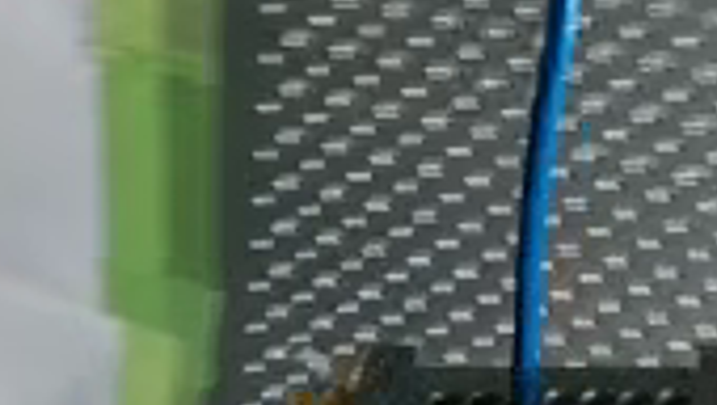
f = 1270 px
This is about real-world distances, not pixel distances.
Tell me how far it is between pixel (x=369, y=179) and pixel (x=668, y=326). approximately 13.5 centimetres
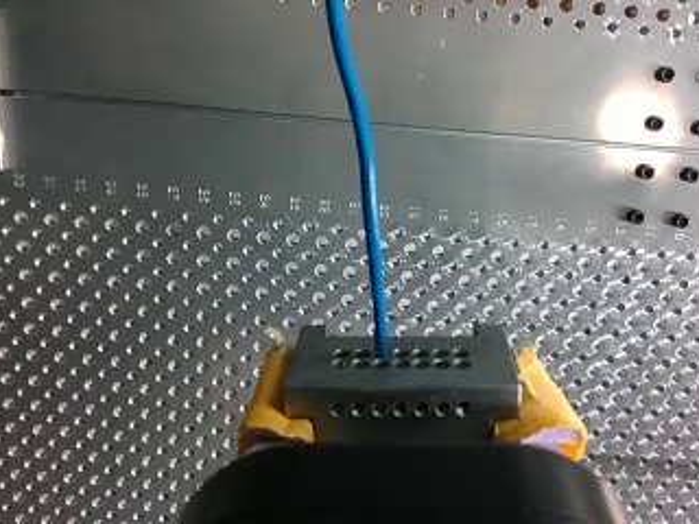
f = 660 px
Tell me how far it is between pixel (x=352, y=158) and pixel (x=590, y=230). approximately 16.7 centimetres
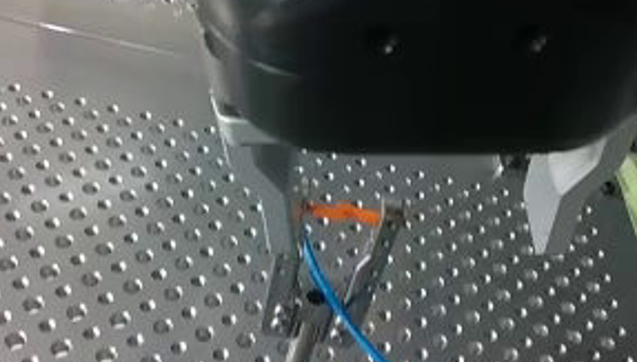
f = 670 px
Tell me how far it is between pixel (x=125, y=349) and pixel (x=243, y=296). approximately 6.3 centimetres
